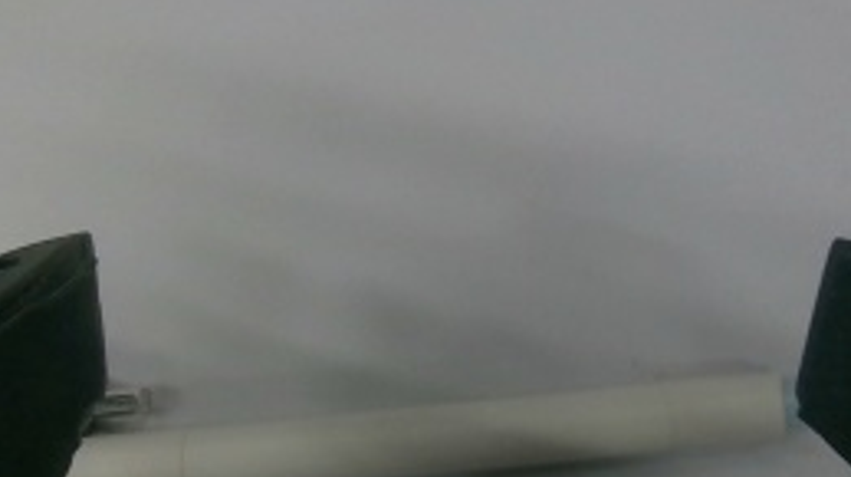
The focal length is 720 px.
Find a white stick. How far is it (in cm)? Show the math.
Location: (717, 412)
Edge pixels: (422, 408), (428, 474)
Size in the image = √((428 - 422)² + (474 - 408)²) = 66 px
True size ≈ 1.2 cm
Distance = focal length × true size / size in the image = 720 × 1.2 / 66 = 13.1 cm
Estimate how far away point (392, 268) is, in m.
0.16
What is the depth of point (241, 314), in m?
0.15
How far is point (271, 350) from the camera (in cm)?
15.0
